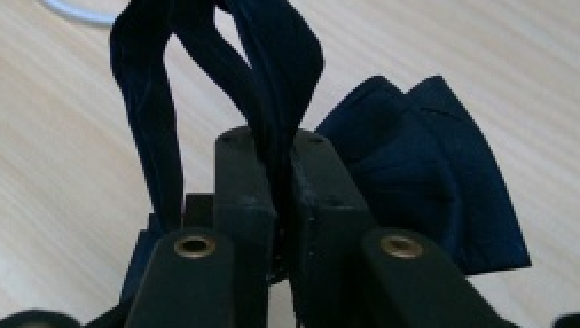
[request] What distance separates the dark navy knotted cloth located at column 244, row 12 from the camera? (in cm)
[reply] Depth: 9 cm.
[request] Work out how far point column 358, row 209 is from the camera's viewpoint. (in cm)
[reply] Point column 358, row 209 sits about 8 cm away.
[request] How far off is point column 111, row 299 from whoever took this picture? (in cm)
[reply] It's about 21 cm away.
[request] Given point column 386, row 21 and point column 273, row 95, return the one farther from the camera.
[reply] Point column 386, row 21 is more distant.
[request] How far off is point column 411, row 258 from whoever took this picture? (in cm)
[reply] Its depth is about 7 cm.
